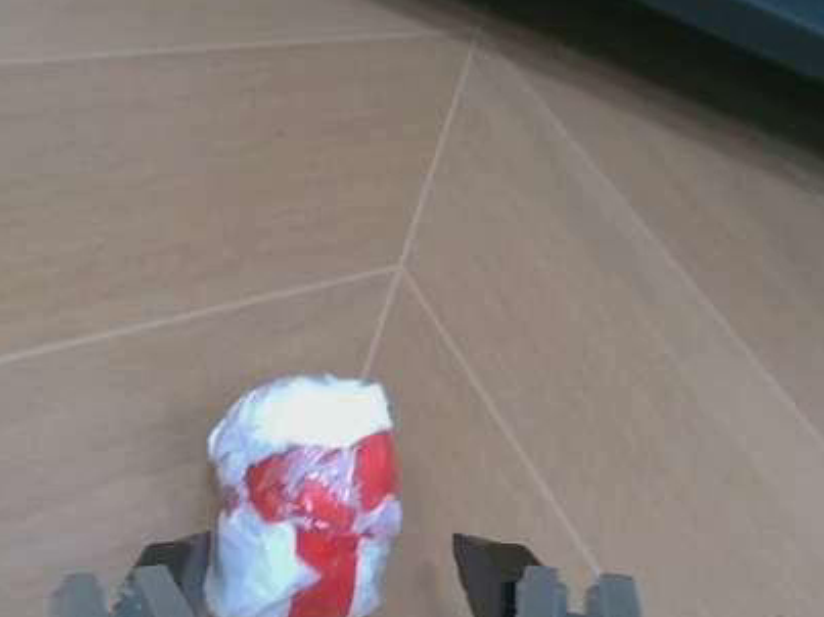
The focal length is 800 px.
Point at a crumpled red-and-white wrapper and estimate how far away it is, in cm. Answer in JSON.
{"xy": [305, 499], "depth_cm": 19.4}
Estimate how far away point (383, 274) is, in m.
0.31
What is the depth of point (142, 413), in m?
0.25
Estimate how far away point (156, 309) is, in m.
0.28
